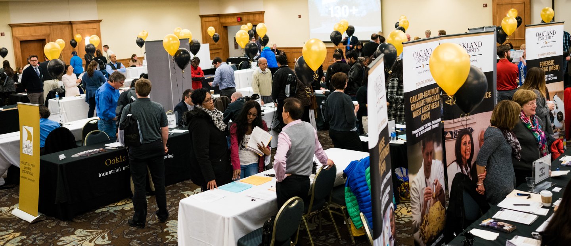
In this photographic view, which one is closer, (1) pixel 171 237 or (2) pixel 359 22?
(1) pixel 171 237

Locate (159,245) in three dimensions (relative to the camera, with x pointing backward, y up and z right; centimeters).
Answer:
(-446, -110, -114)

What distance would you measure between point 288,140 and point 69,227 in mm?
2743

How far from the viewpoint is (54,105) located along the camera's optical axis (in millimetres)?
9391

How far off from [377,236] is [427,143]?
1.26 metres

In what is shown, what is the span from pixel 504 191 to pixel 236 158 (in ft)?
7.34

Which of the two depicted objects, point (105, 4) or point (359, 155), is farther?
point (105, 4)

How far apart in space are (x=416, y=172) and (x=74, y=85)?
8.23 metres

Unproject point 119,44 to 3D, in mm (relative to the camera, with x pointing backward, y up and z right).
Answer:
(-18281, 2888, -6119)

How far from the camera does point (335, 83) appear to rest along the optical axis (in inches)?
217

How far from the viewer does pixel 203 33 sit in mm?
20641

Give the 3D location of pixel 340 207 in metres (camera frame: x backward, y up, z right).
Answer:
(-4.38, -0.75, 0.48)

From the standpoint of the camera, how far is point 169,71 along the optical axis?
7.63 meters

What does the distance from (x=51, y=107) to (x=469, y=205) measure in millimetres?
8153

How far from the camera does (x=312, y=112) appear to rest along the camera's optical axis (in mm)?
7715

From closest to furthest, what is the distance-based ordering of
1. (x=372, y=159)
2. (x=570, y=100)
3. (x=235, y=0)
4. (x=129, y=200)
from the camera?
1. (x=372, y=159)
2. (x=129, y=200)
3. (x=570, y=100)
4. (x=235, y=0)

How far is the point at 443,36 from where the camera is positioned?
400cm

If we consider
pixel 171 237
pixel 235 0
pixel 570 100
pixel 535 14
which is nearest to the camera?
pixel 171 237

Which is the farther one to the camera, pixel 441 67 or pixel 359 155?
pixel 359 155

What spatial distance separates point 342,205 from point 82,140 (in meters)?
3.77

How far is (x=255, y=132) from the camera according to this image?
4.39m

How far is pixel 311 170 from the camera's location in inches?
150

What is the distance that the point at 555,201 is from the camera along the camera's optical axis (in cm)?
348
